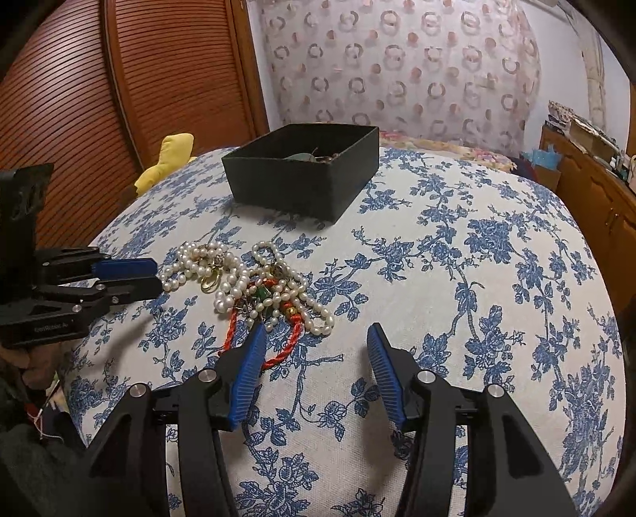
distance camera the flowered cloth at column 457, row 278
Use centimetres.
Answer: 15.4 centimetres.
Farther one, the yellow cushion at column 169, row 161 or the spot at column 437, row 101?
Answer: The spot at column 437, row 101.
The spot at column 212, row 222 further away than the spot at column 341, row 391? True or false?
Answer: True.
